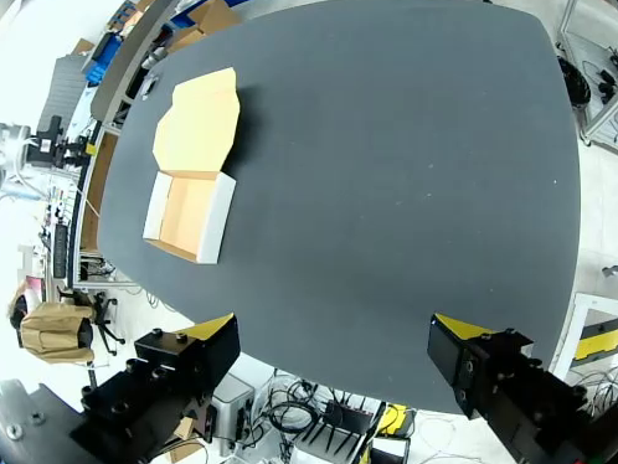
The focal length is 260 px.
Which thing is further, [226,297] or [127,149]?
[127,149]

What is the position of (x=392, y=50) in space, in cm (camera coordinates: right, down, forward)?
(12.4, -28.9, 32.5)

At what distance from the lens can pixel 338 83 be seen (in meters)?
0.357

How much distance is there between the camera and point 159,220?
490 millimetres

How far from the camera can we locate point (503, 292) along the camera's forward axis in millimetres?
233

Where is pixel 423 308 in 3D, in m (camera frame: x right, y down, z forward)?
(0.131, 0.089, 0.272)

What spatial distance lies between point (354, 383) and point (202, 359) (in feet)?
0.903

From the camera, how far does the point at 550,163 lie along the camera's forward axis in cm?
21.5

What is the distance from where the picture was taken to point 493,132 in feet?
0.833

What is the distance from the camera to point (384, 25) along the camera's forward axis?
337 mm

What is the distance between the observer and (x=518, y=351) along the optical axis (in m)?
0.057

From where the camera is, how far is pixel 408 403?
26.1 cm

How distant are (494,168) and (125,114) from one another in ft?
8.597

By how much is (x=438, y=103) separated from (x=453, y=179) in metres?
0.111

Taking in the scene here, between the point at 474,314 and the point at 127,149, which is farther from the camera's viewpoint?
the point at 127,149

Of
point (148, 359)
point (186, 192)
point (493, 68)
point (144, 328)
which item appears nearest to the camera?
point (148, 359)

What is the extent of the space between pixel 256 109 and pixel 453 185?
0.343 metres

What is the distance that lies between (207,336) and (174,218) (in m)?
0.452

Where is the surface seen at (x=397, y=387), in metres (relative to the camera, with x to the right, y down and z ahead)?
(0.106, 0.196, 0.271)

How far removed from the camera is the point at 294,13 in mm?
434

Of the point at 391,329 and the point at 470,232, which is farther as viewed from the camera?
the point at 391,329

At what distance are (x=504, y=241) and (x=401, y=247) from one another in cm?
12.7

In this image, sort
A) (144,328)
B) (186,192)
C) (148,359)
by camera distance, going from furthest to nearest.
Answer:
(144,328) → (186,192) → (148,359)
